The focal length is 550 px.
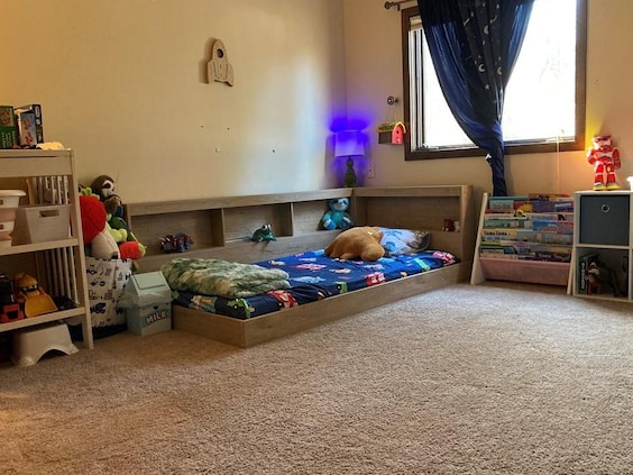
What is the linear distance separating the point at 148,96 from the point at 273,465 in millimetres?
2753

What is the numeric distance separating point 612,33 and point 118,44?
3.09 meters

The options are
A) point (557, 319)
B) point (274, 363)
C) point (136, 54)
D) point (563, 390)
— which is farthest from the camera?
point (136, 54)

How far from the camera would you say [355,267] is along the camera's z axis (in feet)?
11.7

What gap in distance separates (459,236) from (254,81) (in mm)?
1929

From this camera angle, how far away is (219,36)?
13.0ft

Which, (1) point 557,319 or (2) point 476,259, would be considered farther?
(2) point 476,259

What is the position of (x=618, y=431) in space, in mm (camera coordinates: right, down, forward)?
(921, 592, 1655)

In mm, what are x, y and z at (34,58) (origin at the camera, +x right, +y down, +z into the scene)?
(-1553, -982, 3104)

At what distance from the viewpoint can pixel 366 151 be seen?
4868 mm

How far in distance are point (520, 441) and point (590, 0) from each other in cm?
309

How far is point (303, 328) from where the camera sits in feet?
9.45

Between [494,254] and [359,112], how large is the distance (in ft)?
5.89

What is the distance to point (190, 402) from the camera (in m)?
2.03

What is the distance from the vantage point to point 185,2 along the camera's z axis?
12.4 ft

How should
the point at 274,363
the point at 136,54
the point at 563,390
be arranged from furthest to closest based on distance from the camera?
the point at 136,54 → the point at 274,363 → the point at 563,390

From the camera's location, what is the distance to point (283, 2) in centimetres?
440

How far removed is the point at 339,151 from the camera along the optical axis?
4.77 metres

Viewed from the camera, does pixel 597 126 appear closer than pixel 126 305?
No

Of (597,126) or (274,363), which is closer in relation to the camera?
(274,363)

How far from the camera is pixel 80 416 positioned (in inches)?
77.5

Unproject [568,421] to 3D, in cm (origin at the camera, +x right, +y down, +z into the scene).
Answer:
(80, 59, 174)

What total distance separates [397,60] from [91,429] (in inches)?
146
